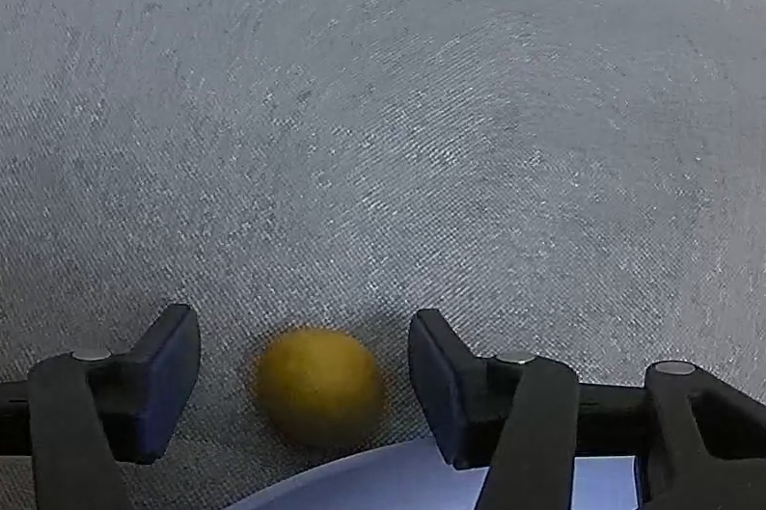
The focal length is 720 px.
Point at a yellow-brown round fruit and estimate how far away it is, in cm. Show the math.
Location: (320, 382)
Edge pixels: (255, 375), (383, 400)
Size in pixels = √((383 − 255)² + (400 − 375)²) = 130 px
Physical size ≈ 2.9 cm
Depth = focal length × physical size / size in pixels = 720 × 2.9 / 130 = 16.1 cm
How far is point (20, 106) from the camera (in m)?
0.195
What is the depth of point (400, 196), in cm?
19.3
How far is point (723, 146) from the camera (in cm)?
21.3
